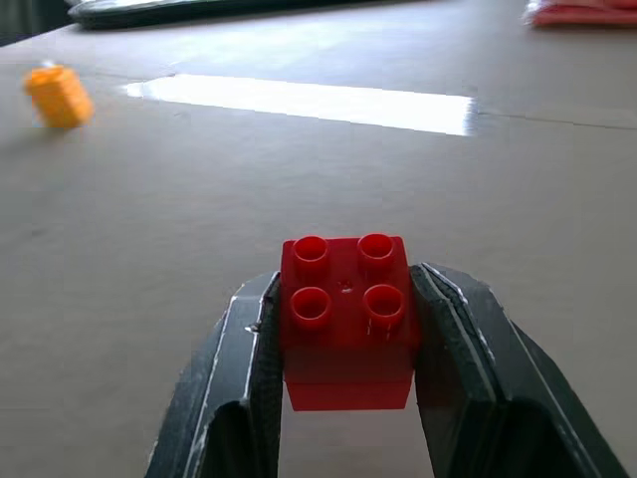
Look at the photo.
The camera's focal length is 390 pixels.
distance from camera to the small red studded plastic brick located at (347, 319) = 8.1 cm
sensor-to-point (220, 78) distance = 38.4 cm
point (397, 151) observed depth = 23.9 cm
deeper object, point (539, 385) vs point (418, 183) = Point (418, 183)
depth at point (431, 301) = 7.3 cm
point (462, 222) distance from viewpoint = 18.2 cm
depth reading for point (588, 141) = 21.3 cm
